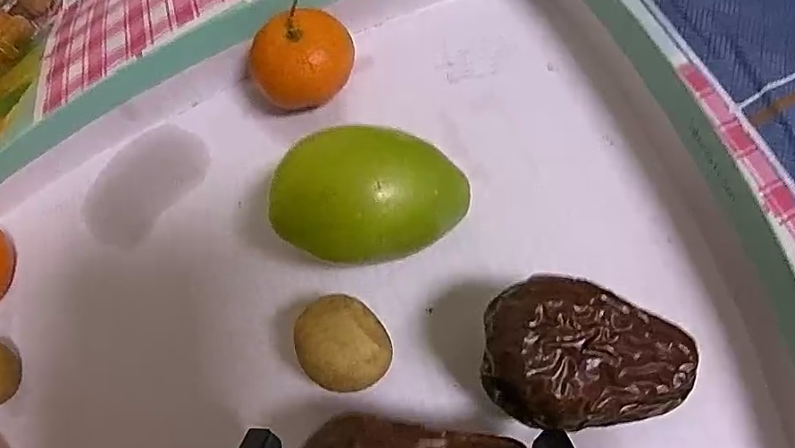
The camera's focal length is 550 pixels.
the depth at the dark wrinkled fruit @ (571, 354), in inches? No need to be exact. Roughly 4 in from the viewpoint.
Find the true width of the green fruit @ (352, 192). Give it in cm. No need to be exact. 3 cm wide.
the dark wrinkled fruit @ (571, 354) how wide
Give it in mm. The dark wrinkled fruit @ (571, 354): about 32 mm.
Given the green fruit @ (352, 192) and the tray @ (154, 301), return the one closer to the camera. The nearer one is the green fruit.
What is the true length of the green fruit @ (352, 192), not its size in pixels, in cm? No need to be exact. It's about 5 cm long.
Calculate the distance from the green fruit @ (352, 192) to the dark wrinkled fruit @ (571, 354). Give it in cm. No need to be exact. I get 6 cm.
